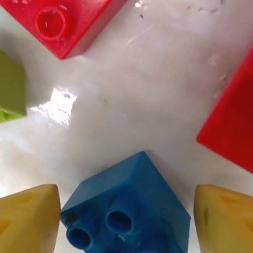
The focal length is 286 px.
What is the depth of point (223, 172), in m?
0.101
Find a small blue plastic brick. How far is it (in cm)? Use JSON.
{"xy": [129, 197], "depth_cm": 8.6}
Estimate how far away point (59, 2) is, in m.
0.078
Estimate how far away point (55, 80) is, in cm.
10.5
